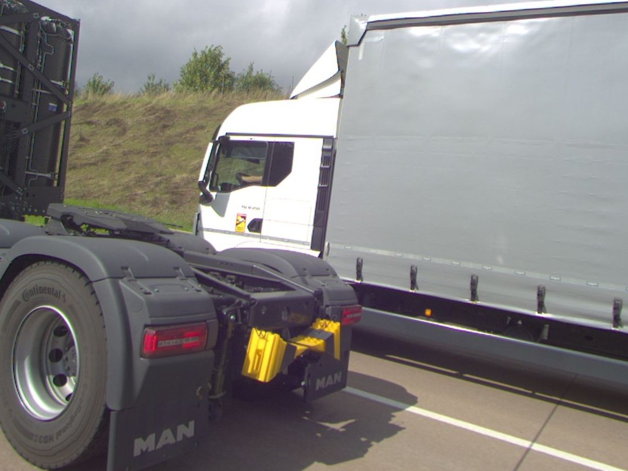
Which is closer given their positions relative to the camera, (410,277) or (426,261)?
(410,277)

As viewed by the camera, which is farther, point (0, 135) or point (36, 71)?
point (36, 71)

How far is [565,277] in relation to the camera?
17.4ft

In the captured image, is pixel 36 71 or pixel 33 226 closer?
pixel 36 71

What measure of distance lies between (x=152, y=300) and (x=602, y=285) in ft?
13.7

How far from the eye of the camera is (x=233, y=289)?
7.80ft

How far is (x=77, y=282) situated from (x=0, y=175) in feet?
8.67

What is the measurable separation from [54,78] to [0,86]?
0.59 m

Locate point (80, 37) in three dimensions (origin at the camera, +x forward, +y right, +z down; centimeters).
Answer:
(578, -243, -198)

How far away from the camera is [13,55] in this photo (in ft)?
16.7

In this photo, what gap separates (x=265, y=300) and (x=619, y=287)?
399 cm

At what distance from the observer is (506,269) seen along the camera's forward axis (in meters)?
5.57

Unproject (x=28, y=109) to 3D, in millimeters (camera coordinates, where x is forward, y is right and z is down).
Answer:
(5127, -2638, -1117)

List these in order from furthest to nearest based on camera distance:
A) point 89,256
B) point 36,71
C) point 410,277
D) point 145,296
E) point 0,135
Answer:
point 36,71
point 0,135
point 410,277
point 89,256
point 145,296

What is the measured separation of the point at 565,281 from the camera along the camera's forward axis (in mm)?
5303

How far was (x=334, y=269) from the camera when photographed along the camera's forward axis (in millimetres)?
4156

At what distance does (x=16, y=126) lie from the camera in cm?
501

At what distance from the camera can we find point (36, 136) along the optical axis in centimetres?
547

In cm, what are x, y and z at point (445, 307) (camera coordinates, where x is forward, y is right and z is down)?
(434, 101, 53)

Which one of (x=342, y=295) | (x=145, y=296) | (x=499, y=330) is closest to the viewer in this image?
(x=145, y=296)

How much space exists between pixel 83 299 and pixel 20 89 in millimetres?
3056

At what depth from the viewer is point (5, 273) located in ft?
10.4

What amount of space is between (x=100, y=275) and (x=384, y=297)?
1788 millimetres
